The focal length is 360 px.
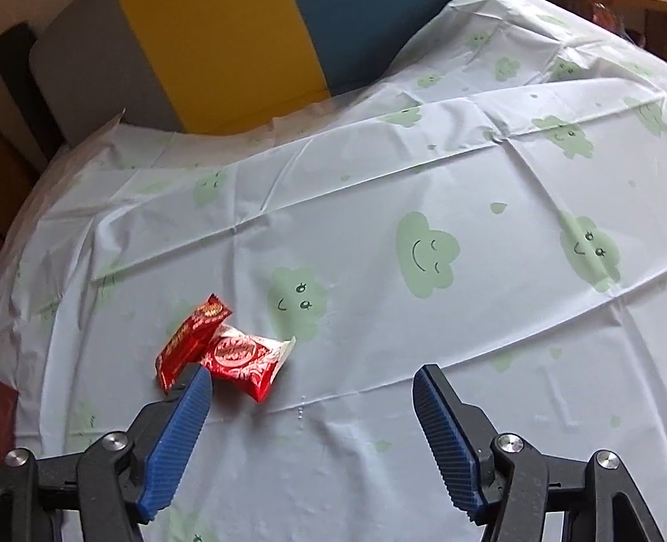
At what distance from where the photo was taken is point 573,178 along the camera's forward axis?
0.24 m

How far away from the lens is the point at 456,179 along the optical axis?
0.28 metres

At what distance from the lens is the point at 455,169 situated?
0.926ft

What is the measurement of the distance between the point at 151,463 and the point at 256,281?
0.708 feet

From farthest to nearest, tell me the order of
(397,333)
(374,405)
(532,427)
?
(397,333), (374,405), (532,427)

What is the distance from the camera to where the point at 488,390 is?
187mm

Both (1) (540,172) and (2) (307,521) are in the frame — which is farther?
(1) (540,172)

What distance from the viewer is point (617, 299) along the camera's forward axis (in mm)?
185

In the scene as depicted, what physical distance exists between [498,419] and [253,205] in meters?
0.26

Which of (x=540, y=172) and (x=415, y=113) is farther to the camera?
(x=415, y=113)

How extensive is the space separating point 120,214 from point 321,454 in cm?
38.5

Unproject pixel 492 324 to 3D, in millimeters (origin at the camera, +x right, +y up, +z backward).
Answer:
(98, -33, -207)

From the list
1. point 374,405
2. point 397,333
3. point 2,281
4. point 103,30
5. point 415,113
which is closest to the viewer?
point 374,405

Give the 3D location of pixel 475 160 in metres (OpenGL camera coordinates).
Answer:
(0.121, 0.093, -0.281)

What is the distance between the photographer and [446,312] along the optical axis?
0.725 ft

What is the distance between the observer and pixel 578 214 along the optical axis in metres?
0.23

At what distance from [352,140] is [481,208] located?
14.8cm

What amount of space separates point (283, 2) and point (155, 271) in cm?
66.8

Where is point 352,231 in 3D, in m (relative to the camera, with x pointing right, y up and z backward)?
(0.015, 0.030, -0.277)

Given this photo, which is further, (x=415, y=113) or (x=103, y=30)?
(x=103, y=30)

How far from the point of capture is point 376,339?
0.23 m

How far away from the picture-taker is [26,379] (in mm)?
297

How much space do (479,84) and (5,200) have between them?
60.84 inches
